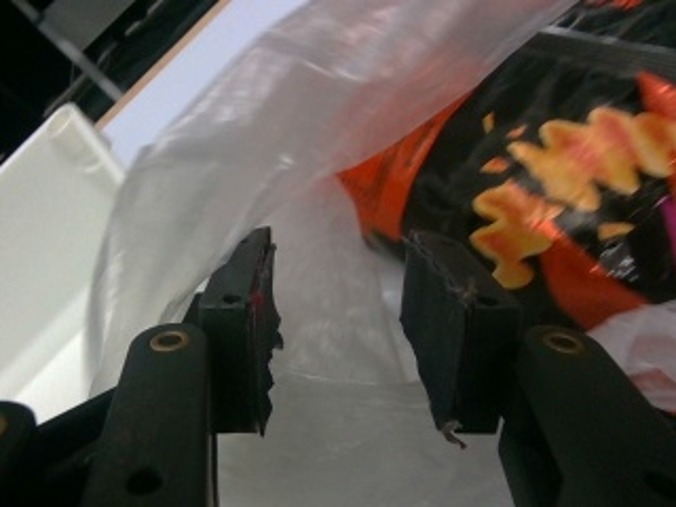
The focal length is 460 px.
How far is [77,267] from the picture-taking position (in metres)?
0.249

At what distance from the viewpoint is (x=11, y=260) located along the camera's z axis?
225 mm

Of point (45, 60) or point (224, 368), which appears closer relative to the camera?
point (224, 368)

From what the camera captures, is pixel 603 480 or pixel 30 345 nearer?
pixel 603 480

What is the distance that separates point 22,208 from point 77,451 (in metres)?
0.205

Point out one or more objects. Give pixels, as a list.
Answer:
- chip packet (579,180)

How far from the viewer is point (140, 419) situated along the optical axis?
0.172 ft

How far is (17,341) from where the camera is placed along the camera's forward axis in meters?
0.249

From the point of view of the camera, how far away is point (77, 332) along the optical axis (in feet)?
0.820

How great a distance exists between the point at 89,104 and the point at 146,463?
6.362 ft

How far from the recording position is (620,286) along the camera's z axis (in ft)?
0.365

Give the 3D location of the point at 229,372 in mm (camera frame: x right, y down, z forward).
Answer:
(-18, 19, 73)

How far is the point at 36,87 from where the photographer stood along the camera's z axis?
5.081 ft

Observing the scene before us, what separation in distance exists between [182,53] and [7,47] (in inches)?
60.92

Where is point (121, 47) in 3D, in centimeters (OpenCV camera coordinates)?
(-88.2, -84.1, 179.0)

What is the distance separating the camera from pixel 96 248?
0.820 ft

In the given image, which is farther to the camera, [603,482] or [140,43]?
[140,43]
